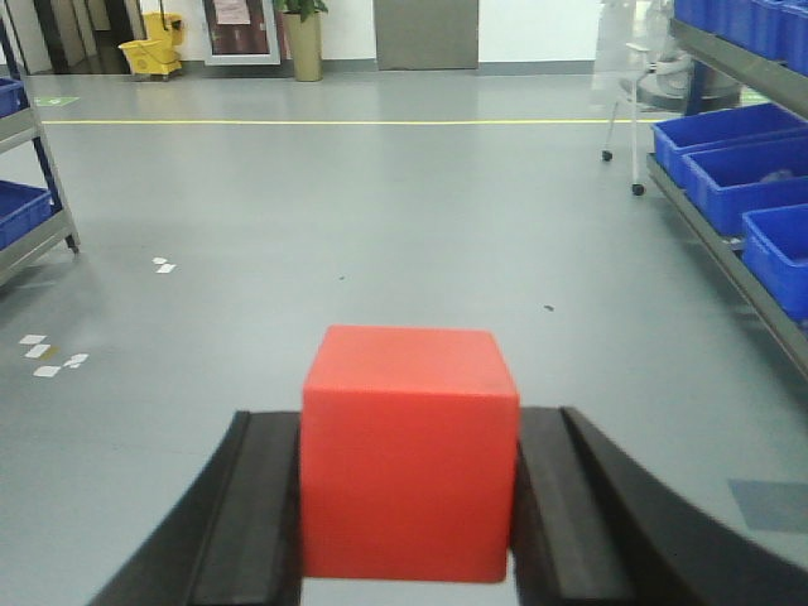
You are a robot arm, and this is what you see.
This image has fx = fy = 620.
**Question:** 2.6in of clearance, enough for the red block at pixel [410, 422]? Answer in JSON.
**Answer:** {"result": true}

